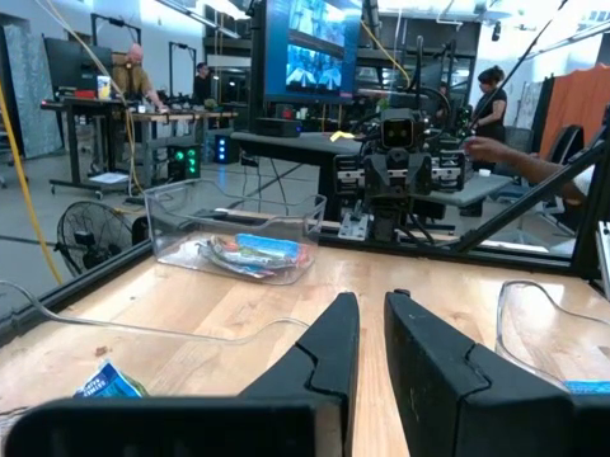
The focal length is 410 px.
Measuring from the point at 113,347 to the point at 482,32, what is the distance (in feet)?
16.481

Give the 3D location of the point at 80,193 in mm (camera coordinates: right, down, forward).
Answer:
(-1950, -303, 3697)

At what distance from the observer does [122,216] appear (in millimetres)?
1830

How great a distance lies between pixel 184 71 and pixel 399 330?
17.084ft

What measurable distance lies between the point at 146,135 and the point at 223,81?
1391mm

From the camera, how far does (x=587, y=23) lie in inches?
158.15

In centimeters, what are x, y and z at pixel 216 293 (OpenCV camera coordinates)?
(-11.8, 8.8, 56.1)

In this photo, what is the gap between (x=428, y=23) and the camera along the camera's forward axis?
441.4cm

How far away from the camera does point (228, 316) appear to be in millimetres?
503

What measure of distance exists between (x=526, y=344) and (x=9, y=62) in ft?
15.595

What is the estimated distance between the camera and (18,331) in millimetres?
436

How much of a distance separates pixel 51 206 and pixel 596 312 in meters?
3.755

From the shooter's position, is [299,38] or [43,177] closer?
[299,38]

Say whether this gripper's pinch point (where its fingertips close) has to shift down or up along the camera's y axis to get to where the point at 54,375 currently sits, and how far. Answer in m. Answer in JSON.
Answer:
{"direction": "down", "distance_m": 0.113}

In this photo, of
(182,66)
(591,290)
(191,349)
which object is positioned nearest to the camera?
(191,349)

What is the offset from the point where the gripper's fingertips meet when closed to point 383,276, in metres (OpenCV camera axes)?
(0.110, 0.057, 0.551)

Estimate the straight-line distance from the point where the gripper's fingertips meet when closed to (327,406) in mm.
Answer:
68

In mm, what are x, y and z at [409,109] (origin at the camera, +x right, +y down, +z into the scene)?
(150, -169, 578)

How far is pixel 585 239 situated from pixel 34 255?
118.13 inches

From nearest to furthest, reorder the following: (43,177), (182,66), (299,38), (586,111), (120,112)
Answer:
(299,38) < (586,111) < (120,112) < (43,177) < (182,66)

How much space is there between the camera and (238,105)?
4680 millimetres

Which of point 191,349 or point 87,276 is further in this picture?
point 87,276

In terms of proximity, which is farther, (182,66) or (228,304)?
(182,66)

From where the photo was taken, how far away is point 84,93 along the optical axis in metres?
3.726

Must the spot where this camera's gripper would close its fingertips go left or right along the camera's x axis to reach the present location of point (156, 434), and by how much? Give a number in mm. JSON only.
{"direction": "left", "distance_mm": 29}

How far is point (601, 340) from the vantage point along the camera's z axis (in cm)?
49.8

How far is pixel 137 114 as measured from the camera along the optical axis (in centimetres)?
362.9
